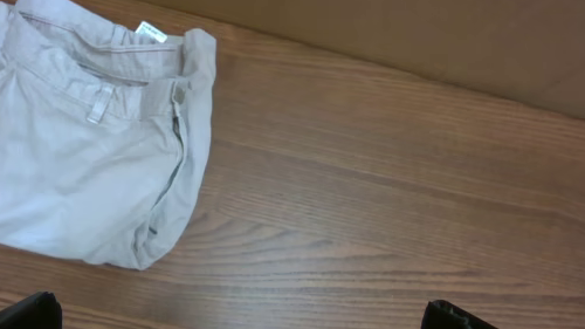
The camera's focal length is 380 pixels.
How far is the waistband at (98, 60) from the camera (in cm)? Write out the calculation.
Actual span ≈ 18.0 cm
Endpoints: (5, 28), (173, 87)
Span in pixels = √((173 - 5)² + (87 - 28)²) = 178 px
Depth = focal length · actual span / span in pixels = 380 · 18.0 / 178 = 38.4 cm
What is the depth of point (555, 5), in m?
0.392
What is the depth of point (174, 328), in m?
0.386
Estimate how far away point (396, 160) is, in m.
0.483
